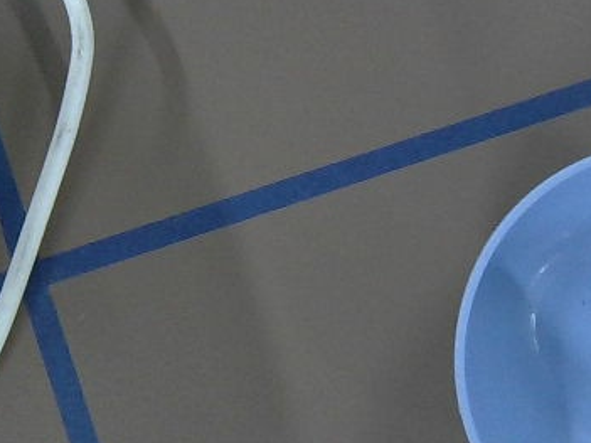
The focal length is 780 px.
The picture puts the spot at pixel x=475, y=159 at a depth of 28.0 cm.
Seen from the camera, the spot at pixel x=374, y=189 lies at a depth of 28.2 cm.
The z-distance from the camera to the spot at pixel x=512, y=388 is 26.9 cm.
From the lens, the spot at pixel x=79, y=189 is about 28.5 cm away.
Measured from the camera, the spot at pixel x=46, y=356 is 28.8 cm away.
